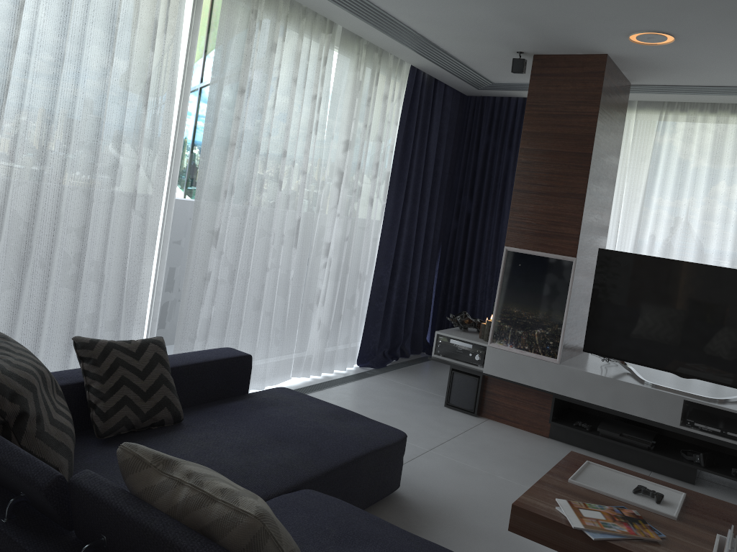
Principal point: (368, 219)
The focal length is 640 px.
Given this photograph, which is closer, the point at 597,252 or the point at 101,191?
the point at 101,191

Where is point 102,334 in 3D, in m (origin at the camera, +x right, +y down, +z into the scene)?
(-1.38, 0.60, 3.30)

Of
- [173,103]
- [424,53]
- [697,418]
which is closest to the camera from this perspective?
[173,103]

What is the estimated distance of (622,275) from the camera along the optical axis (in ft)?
13.6

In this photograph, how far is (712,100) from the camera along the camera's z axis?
16.3 ft

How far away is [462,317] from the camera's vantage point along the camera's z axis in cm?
481

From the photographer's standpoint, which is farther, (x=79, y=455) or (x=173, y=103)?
(x=173, y=103)

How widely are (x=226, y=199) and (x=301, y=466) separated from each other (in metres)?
1.84

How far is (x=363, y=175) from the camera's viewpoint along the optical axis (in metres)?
4.96

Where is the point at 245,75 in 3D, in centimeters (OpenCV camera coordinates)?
(-72, -84, 371)

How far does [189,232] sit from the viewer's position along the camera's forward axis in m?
3.88

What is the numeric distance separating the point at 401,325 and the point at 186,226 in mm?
2494

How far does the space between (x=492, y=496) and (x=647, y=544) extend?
1.10m

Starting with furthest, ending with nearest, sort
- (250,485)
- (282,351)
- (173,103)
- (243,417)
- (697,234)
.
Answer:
1. (697,234)
2. (282,351)
3. (173,103)
4. (243,417)
5. (250,485)

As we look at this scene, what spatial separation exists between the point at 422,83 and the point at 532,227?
1.83 m

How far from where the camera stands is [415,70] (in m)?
5.36

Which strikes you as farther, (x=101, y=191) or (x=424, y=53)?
(x=424, y=53)

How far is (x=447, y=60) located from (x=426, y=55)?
17 cm

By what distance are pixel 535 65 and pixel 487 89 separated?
4.43ft

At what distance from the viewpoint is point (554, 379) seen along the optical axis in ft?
13.6

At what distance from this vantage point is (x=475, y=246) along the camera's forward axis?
19.7ft

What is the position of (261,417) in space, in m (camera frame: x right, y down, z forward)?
(-0.48, 0.89, 2.87)

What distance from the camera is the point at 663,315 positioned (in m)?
4.00
